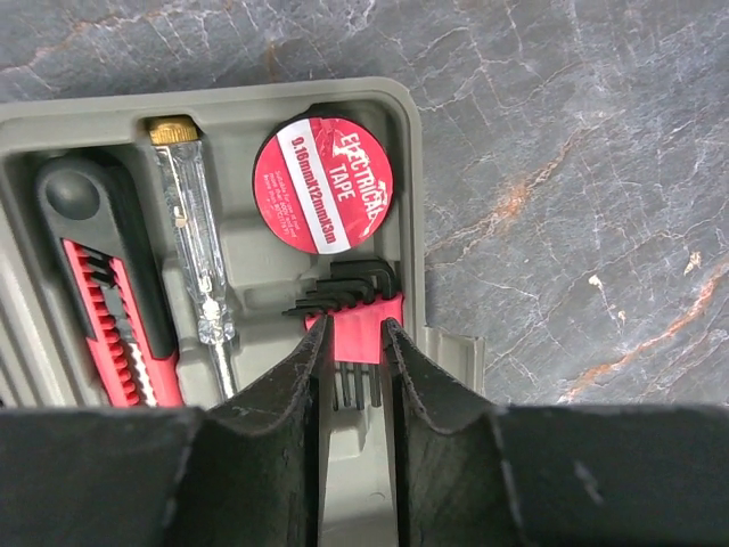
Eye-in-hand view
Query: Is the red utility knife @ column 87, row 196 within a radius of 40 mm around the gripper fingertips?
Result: Nope.
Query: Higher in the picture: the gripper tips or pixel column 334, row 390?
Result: The gripper tips.
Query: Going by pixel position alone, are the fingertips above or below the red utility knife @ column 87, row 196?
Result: Below.
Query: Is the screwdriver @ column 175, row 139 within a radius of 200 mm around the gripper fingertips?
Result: Yep.
